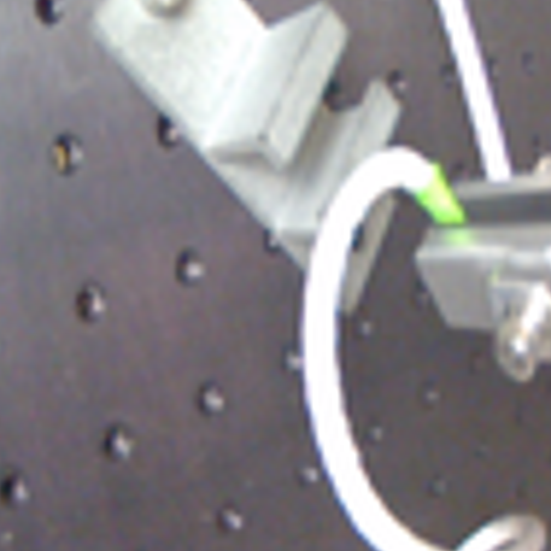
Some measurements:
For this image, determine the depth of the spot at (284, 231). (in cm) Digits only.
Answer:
14.9
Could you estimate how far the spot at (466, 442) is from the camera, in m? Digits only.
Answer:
0.201
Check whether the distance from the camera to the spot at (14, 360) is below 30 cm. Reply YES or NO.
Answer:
YES
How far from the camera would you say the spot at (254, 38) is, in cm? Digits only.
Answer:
14.6
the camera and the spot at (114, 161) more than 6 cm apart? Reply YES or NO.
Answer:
YES
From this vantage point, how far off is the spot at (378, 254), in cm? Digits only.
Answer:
17.5
